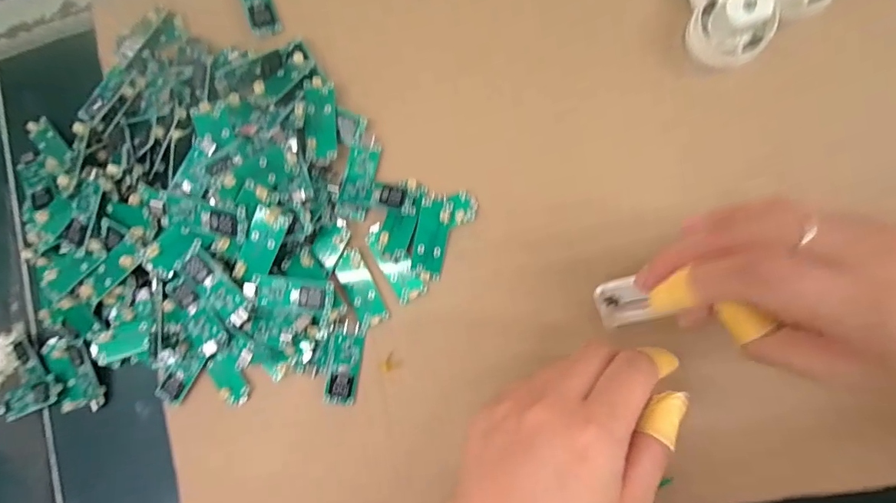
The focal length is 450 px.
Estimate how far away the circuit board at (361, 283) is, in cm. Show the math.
Endpoints: (342, 253), (378, 324)
Actual size ~ 5.0 cm
Apparent size = sqrt((378 - 342)**2 + (324 - 253)**2) = 80 px
Depth = focal length * actual size / apparent size = 450 * 5.0 / 80 = 28.1 cm
